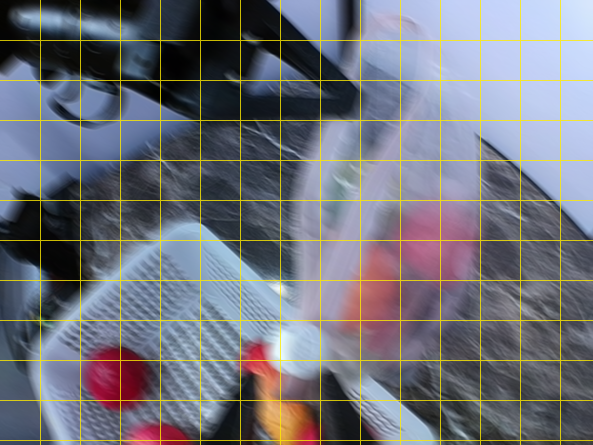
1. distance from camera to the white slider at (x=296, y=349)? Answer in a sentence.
In camera coordinates, the white slider at (x=296, y=349) has a depth of 83 mm.
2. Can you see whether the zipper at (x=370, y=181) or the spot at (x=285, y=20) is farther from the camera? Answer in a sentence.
Depth comparison of the zipper at (x=370, y=181) and the spot at (x=285, y=20): the farther is the spot at (x=285, y=20).
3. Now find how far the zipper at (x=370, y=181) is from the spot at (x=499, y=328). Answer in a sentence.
A straight line from the spot at (x=499, y=328) to the zipper at (x=370, y=181) would be 349 mm long.
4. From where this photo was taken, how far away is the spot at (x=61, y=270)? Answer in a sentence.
Measured from the camera, the spot at (x=61, y=270) is 419 mm away.
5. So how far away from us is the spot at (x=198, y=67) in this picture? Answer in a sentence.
The z-distance from the camera to the spot at (x=198, y=67) is 126 mm.
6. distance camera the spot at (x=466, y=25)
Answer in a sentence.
The estimated depth of the spot at (x=466, y=25) from the camera is 416 mm.
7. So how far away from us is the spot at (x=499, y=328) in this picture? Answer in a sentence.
The spot at (x=499, y=328) appears at a camera distance of 317 mm.
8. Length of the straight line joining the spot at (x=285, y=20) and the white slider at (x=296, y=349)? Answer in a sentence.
In the real scene, the spot at (x=285, y=20) and the white slider at (x=296, y=349) are separated by 140 mm, point to point.
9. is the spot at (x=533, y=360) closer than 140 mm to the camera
Nope
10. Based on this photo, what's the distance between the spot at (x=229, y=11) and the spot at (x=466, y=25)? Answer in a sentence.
A string stretched from the spot at (x=229, y=11) to the spot at (x=466, y=25) would measure 512 mm.
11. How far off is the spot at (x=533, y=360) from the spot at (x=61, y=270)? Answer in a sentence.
In the real scene, the spot at (x=61, y=270) and the spot at (x=533, y=360) are separated by 687 mm, point to point.
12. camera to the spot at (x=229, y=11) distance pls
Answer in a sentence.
The z-distance from the camera to the spot at (x=229, y=11) is 118 mm.
